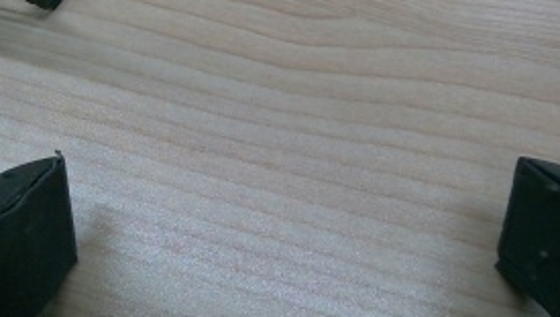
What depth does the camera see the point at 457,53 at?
About 12.3 cm.

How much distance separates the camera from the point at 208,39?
Roughly 12.1 cm.

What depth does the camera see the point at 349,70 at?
Its depth is about 11.9 cm.

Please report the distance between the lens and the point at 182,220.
Roughly 9.9 cm.

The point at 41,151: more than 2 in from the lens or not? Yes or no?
Yes.

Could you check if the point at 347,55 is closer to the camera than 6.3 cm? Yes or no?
No.

